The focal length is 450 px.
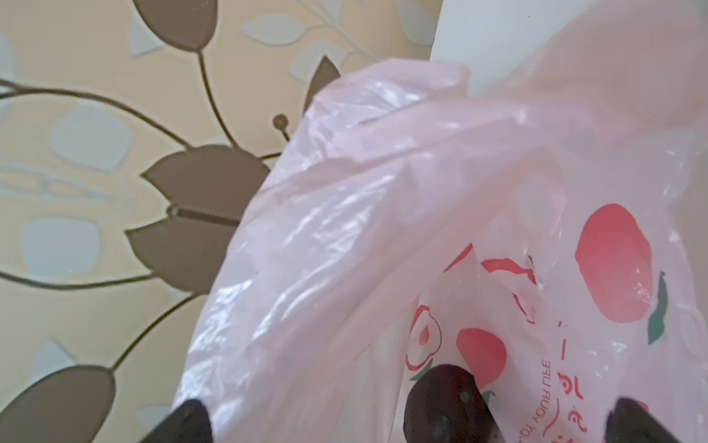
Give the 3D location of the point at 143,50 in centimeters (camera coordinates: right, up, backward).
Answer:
(-20.6, 16.2, -46.0)

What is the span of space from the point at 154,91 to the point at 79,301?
20.4 centimetres

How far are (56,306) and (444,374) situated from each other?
1.229 ft

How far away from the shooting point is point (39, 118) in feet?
1.445

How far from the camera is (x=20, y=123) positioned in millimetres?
436

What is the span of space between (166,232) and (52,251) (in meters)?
0.096

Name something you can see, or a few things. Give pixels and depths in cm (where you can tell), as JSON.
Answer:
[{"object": "bag", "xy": [377, 229]}, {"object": "dark purple ball", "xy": [445, 423], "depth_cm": 31.3}]

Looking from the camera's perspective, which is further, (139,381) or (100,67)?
(139,381)

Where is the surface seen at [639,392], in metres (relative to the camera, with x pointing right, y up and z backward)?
(0.151, -0.083, -0.230)

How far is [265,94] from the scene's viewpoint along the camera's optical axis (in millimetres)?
514

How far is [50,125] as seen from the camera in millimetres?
445

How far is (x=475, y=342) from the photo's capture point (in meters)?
0.347

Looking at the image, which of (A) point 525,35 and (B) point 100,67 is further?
(B) point 100,67

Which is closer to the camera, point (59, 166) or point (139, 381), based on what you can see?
point (59, 166)

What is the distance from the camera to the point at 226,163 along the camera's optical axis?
1.677 ft

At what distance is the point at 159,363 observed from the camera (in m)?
0.523

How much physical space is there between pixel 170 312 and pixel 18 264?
0.451ft

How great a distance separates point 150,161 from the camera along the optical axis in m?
0.482
